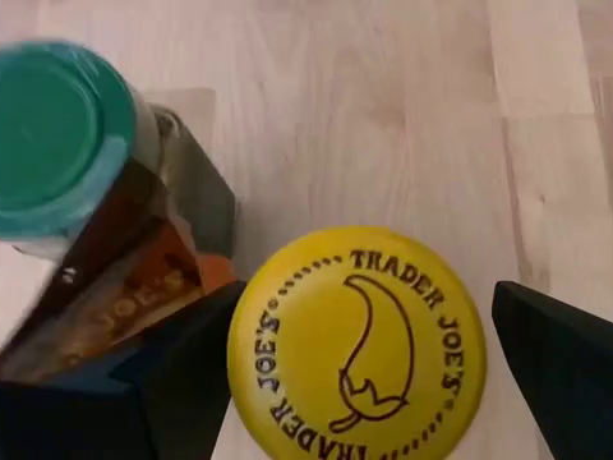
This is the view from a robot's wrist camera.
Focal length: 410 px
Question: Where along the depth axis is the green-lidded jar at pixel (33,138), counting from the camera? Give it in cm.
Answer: Around 8.7 centimetres

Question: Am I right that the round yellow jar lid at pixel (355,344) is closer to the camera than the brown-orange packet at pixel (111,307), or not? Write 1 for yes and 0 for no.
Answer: 1

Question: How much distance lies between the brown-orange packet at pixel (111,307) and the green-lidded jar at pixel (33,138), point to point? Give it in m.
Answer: Around 0.038 metres

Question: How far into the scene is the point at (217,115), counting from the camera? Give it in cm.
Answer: Around 20.4 centimetres

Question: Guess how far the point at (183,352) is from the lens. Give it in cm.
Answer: Around 7.2 centimetres

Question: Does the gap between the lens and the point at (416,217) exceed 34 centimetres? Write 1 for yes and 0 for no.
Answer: 0

